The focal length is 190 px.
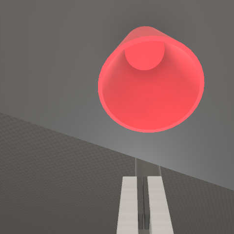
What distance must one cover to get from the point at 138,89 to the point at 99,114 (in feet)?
0.329

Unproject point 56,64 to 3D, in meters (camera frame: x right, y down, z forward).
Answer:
(-0.076, -0.067, 0.248)

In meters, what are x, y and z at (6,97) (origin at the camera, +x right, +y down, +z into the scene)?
(-0.157, -0.028, 0.283)

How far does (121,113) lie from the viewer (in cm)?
16.0

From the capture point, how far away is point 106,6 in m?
0.206

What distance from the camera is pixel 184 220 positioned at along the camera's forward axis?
6.999ft

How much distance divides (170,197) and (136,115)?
78.84 inches

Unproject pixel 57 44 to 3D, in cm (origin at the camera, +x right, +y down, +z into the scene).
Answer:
(-7.1, -8.7, 23.4)

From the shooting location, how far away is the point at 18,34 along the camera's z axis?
232mm

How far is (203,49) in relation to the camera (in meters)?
0.221

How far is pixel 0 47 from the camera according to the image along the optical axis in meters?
0.243

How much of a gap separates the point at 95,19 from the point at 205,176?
31.9 centimetres

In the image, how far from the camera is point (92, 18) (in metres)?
0.214

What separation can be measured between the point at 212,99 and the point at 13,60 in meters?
0.269

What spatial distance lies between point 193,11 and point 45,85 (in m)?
0.205

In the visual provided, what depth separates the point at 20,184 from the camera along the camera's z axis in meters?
1.962

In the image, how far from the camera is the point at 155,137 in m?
0.302
